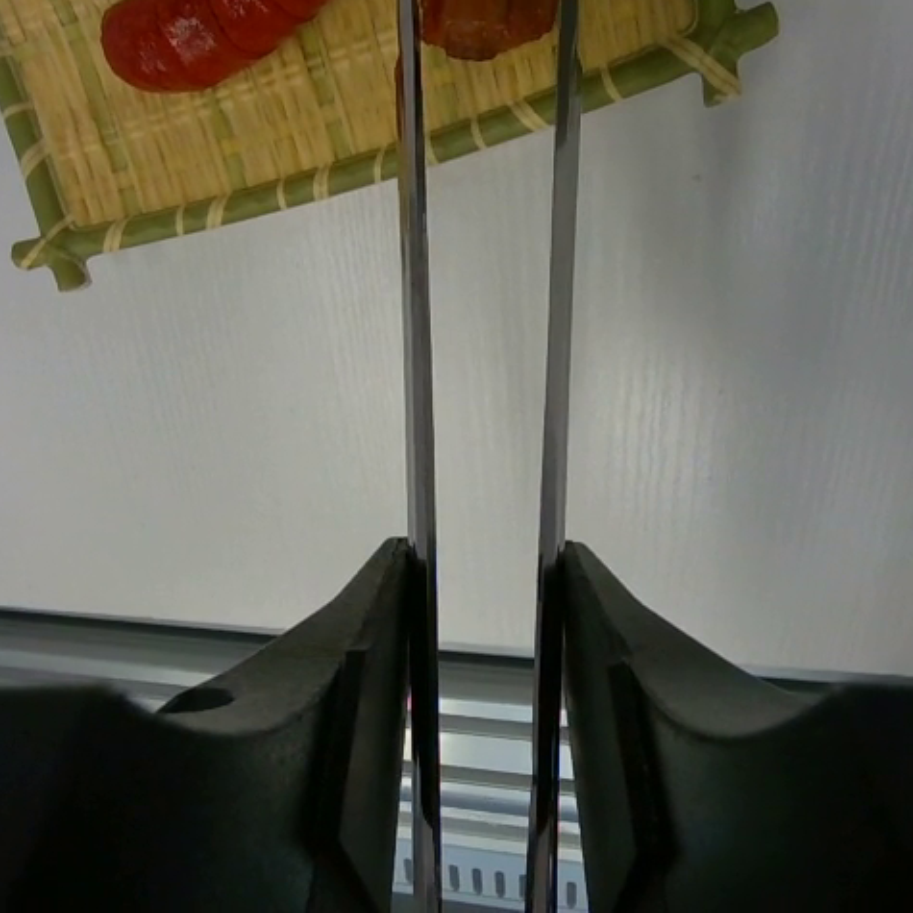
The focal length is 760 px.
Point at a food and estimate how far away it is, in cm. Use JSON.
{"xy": [469, 24], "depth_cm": 18.1}
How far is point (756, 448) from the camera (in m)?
0.24
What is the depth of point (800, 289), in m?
0.22
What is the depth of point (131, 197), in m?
0.23
